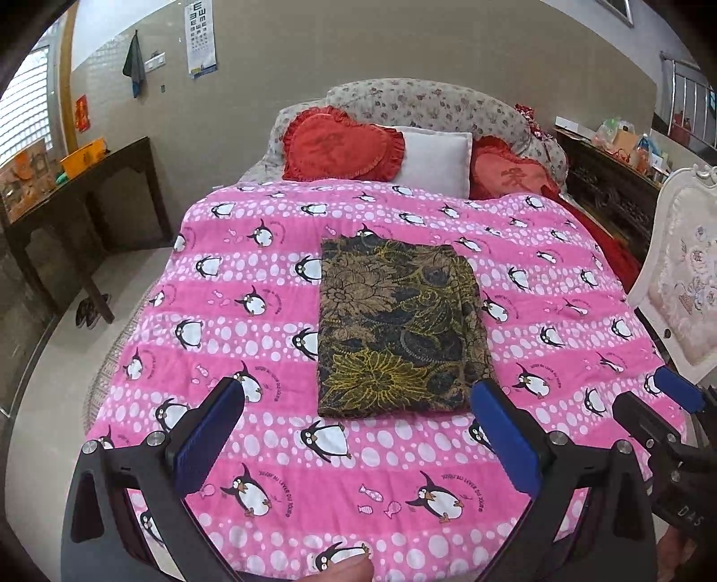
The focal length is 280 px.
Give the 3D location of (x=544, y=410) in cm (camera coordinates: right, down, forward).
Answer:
(24.6, 14.9, 28.0)

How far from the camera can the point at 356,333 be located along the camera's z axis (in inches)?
13.72

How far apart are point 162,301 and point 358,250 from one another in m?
0.353

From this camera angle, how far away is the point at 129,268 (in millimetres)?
1440

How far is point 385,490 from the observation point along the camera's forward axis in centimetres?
22.9

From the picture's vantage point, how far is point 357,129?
0.845 metres

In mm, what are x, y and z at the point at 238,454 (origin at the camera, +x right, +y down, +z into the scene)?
(-134, 175, 250)

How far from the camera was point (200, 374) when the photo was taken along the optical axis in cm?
31.6

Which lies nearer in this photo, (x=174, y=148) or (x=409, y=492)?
(x=409, y=492)

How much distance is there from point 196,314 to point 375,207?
1.280ft

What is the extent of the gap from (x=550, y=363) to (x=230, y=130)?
1652 mm

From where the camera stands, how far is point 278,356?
0.353m

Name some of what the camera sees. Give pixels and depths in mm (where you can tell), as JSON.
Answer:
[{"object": "pink penguin blanket", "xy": [269, 448], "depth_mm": 262}, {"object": "white pillow", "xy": [435, 161], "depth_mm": 870}, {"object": "white upholstered chair", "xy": [686, 278]}, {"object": "dark side table", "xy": [85, 197]}, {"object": "cluttered dark cabinet", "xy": [605, 179]}]

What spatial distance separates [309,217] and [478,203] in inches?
18.18

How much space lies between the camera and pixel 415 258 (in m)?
0.436

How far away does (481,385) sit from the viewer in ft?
0.347

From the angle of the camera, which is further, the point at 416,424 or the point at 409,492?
the point at 416,424

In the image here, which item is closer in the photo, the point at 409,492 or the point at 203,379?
the point at 409,492
